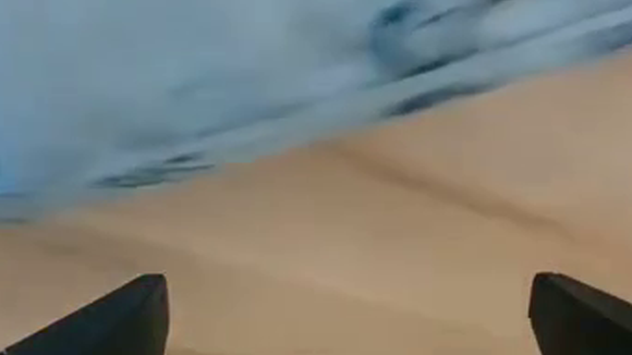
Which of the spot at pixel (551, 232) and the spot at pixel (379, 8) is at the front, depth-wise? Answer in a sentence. The nearer one is the spot at pixel (379, 8).
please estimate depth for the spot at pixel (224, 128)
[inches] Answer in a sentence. It's about 3.9 inches away.
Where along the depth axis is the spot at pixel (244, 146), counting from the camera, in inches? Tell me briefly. Roughly 4.1 inches from the viewpoint.
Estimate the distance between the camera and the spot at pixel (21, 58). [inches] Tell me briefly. 3.6 inches.
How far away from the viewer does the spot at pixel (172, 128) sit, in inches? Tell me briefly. Roughly 3.9 inches from the viewpoint.
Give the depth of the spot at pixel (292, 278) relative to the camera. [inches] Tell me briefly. About 6.7 inches from the camera.
